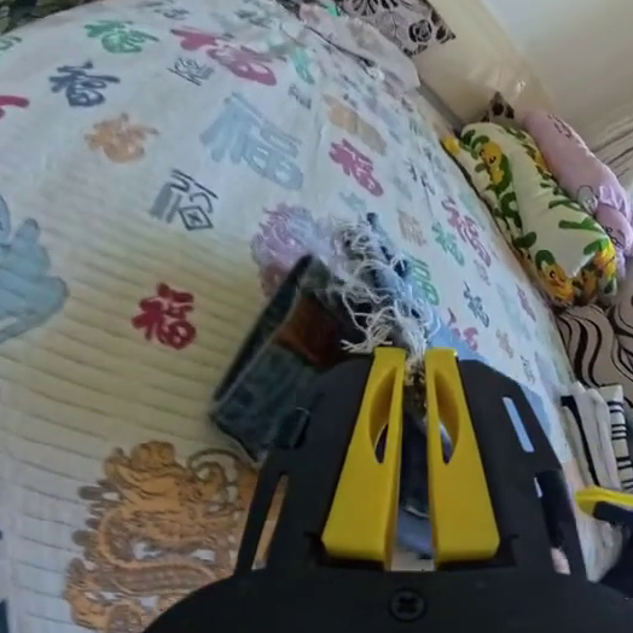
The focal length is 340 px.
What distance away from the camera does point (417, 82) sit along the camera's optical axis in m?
1.202

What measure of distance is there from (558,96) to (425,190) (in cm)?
169.6

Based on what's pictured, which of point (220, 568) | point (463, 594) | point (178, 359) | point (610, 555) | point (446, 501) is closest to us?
point (463, 594)

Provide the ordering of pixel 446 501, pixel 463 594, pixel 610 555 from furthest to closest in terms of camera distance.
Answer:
pixel 610 555, pixel 446 501, pixel 463 594

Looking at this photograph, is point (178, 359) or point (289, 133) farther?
point (289, 133)

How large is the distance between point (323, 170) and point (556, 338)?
984 mm

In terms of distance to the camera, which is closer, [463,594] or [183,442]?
[463,594]

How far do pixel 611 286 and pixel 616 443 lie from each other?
2.637 feet

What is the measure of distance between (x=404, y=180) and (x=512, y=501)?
27.08 inches

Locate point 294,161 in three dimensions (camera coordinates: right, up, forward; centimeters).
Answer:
(-3.8, 20.4, 43.6)

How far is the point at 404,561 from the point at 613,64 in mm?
2525

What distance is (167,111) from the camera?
322 millimetres

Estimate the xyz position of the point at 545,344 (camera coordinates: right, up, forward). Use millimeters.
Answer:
(631, -75, 795)

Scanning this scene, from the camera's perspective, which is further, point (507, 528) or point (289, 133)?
point (289, 133)

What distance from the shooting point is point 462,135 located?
1.267 m

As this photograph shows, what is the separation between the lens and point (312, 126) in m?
0.524

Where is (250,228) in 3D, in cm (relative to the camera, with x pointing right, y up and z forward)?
(-6.5, 8.3, 32.7)

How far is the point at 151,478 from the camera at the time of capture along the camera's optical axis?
181 millimetres

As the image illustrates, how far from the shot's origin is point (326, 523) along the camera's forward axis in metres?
0.065

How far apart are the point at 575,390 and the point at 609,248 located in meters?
0.614

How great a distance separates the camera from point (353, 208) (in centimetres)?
46.6

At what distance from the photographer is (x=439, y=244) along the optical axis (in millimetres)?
589

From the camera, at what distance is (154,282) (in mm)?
243
